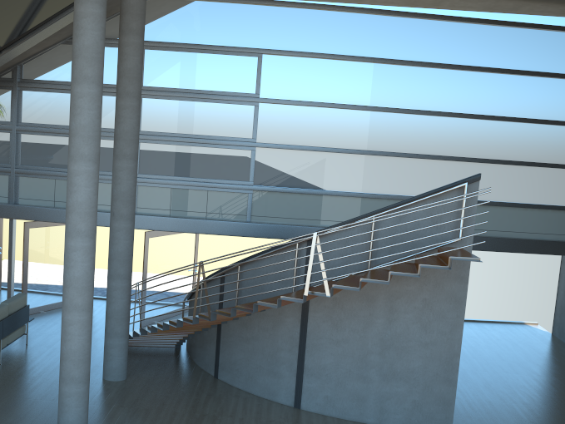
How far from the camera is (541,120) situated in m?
15.9

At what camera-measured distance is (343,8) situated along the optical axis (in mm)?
15026

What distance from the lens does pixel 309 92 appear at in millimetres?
15143

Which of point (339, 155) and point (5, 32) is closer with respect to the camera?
point (5, 32)

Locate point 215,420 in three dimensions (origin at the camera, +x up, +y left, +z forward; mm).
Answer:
(-2884, 931, 10061)

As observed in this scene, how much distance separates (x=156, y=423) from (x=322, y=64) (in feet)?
27.3

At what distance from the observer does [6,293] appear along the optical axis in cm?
1699

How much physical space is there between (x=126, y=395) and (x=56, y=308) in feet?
18.9

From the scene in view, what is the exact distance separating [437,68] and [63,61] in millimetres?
7648

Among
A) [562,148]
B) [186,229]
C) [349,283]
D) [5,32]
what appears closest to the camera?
[349,283]

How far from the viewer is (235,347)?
11.6 meters

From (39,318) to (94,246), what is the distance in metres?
6.74

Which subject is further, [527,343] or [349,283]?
[527,343]

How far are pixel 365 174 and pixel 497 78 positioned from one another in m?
3.38

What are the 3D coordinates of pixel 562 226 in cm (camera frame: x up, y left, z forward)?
(-32, -600, 1625)

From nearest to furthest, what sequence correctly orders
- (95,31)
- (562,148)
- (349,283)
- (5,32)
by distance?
(95,31), (349,283), (5,32), (562,148)

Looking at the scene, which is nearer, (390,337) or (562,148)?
(390,337)

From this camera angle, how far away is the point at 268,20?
589 inches

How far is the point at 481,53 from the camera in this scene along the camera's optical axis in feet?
51.3

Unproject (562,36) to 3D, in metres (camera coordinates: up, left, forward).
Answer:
(3.63, -5.81, 15.90)

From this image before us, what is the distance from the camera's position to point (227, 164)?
15.1 m

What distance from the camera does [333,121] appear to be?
15.3 m

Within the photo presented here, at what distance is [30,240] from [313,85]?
661 cm
